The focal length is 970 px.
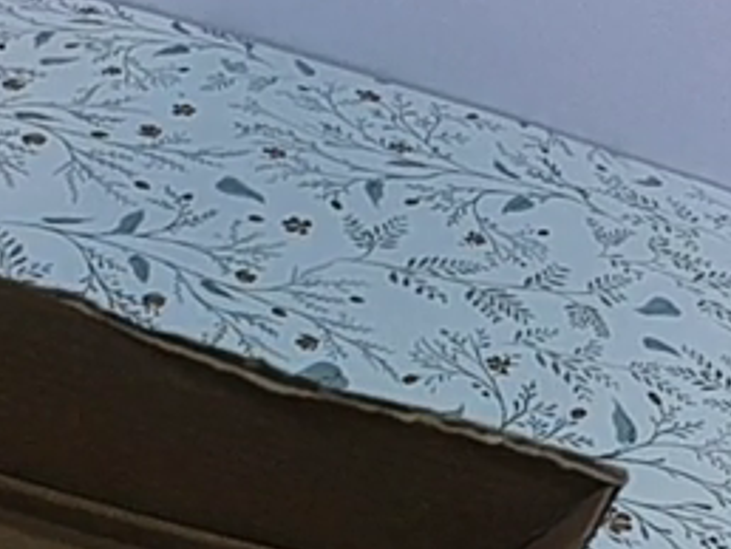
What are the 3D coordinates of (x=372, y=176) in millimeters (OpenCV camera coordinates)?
(4, -61, 606)

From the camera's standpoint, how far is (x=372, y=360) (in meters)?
0.462

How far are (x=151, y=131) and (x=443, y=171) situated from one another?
0.626 feet

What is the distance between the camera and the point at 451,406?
0.449 meters

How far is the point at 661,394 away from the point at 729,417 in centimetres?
4.0

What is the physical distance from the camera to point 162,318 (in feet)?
1.492

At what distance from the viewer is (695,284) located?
23.07 inches

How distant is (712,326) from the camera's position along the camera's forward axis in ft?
1.803

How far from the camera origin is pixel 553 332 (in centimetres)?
51.2

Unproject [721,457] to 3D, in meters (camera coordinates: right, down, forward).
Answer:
(0.177, 0.092, 0.455)

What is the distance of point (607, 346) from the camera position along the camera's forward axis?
513mm

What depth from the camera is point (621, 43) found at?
680 millimetres

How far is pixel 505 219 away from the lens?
601 millimetres

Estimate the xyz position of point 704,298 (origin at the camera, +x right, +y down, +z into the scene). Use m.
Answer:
(0.209, 0.015, 0.573)
